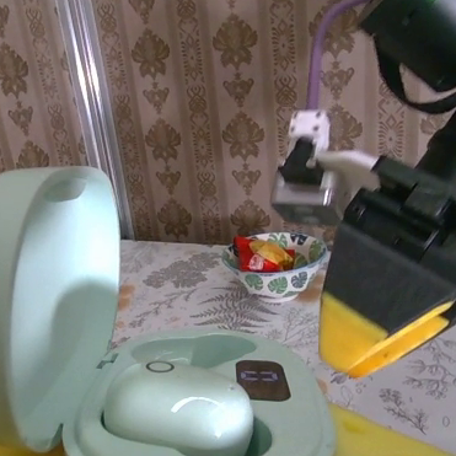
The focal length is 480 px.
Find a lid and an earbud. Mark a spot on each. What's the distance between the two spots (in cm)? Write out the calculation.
Lid: at (33, 271), depth ≈ 7.5 cm
Earbud: at (183, 407), depth ≈ 6.3 cm
Difference across the image ≈ 3.0 cm
Depth difference = 7.5 - 6.3 = 1.2 cm
Total distance = √(difference across the image² + depth difference²) = √(3.0² + 1.2²) = 3.2 cm
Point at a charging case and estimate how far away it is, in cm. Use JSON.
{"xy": [31, 363], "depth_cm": 7.1}
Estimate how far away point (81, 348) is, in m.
0.089
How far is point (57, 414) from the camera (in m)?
0.070
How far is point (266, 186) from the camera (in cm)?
74.7
